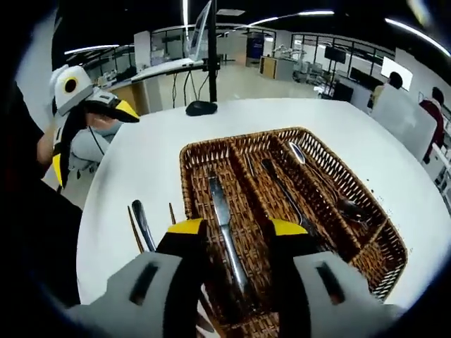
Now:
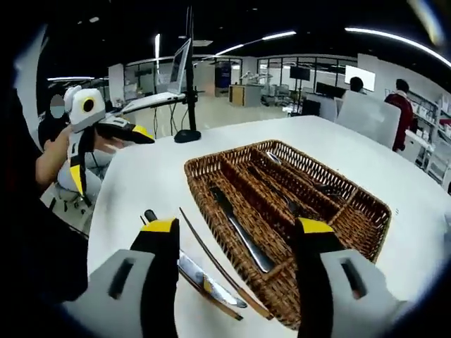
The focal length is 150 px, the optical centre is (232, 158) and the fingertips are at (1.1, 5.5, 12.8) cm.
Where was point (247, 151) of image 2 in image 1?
[266, 138]
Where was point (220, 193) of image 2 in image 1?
[220, 192]
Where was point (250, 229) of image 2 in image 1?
[244, 250]
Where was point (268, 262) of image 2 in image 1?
[252, 297]
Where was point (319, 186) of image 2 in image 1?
[343, 204]
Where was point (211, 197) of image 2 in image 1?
[208, 196]
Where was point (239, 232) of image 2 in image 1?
[230, 251]
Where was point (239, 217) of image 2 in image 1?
[235, 231]
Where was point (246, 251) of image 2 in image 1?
[232, 279]
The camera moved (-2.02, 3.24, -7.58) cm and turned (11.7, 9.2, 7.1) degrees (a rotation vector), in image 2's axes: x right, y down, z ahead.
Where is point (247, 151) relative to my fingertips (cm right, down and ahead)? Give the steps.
In image 1: (266, 138)
Lens distortion: small
Without the rotation = (266, 138) rotated by (-11.7, -9.2, -7.1) degrees = (240, 166)
Shift in y = 166 - 151 = 15 px
Pixels from centre = 166 - 158 = 8 px
Depth = (focal length · move down - pixels from centre · move ahead) / shift = (150 · 3.24 - 8 · (-7.58)) / 15 = (486 - (-60.64)) / 15 = 546.64 / 15 = 36.4 cm
Right of the camera = (x - centre x) · depth / focal length = (247 - 232) · 36.4 / 150 = 3.6 cm
Down from the camera = (y - centre y) · depth / focal length = (151 - 158) · 36.4 / 150 = -1.7 cm
Offset = (right, down, depth) - fingertips = (3.6, -1.7, 36.4) - (1.1, 5.5, 12.8) = (2.5, -7.2, 23.6) cm
Is that point where the fingertips would close? no
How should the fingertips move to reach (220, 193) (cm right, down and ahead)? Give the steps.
In image 1: (220, 192)
Lens distortion: small
Without the rotation = (220, 192) rotated by (-11.7, -9.2, -7.1) degrees = (200, 231)
Shift in y = 231 - 193 = 38 px
Pixels from centre = 231 - 158 = 73 px
Depth = (focal length · move down - pixels from centre · move ahead) / shift = (150 · 3.24 - 73 · (-7.58)) / 38 = (486 - (-553.34)) / 38 = 1039.34 / 38 = 27.4 cm
Right of the camera = (x - centre x) · depth / focal length = (220 - 232) · 27.4 / 150 = -2.2 cm
Down from the camera = (y - centre y) · depth / focal length = (193 - 158) · 27.4 / 150 = 6.4 cm
Offset = (right, down, depth) - fingertips = (-2.2, 6.4, 27.4) - (1.1, 5.5, 12.8) = (-3.3, 0.9, 14.6) cm
Is that point where the fingertips would close? no
